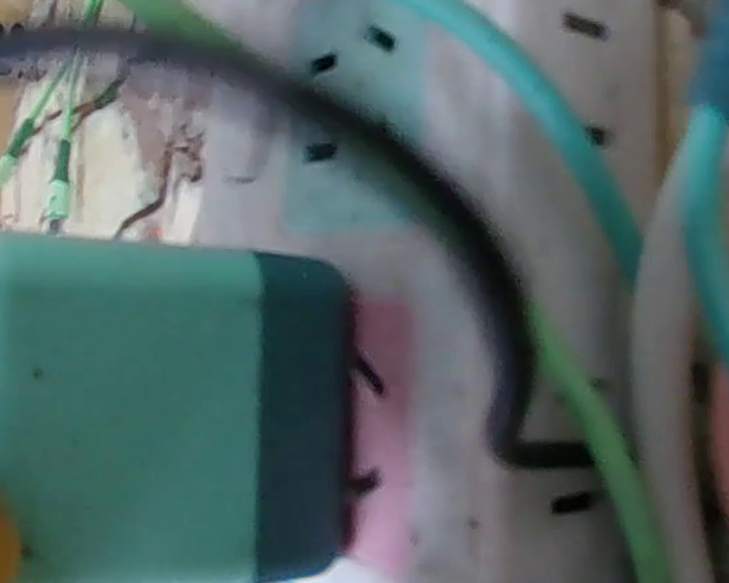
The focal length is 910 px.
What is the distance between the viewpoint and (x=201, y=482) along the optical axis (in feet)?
0.31

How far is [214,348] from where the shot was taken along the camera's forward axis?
0.10m

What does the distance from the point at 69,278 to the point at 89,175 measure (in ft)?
0.86

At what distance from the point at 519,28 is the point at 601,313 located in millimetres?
32

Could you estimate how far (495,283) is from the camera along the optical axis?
8.8 centimetres

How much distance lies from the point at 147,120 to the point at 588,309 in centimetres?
21.0

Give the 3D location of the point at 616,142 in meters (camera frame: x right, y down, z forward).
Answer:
(0.029, -0.017, 0.101)

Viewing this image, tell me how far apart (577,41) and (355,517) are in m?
0.06

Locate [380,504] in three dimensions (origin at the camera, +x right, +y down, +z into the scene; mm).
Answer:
(1, 25, 103)

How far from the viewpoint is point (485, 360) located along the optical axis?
91mm

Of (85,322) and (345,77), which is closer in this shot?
(85,322)

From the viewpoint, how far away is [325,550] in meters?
0.10

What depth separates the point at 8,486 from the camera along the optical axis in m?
0.08

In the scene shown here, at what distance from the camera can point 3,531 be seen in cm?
7.9

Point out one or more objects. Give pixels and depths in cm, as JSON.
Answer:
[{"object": "teal plug", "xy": [154, 408], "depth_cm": 9.1}, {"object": "strip", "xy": [518, 18], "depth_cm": 9.4}]

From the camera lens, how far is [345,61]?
0.12m

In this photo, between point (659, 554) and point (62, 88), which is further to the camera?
point (62, 88)
